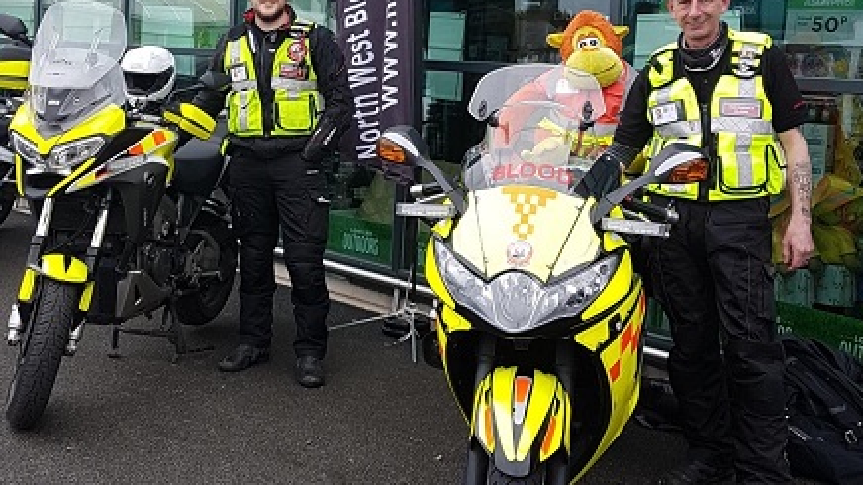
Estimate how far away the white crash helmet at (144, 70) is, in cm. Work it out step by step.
Edge pixels: (148, 45), (148, 101)
Real span ≈ 26.9 cm
Apparent span = 101 - 45 = 56 px
Focal length ≈ 1090 px
Depth = focal length * real span / apparent span = 1090 * 26.9 / 56 = 523.6 cm
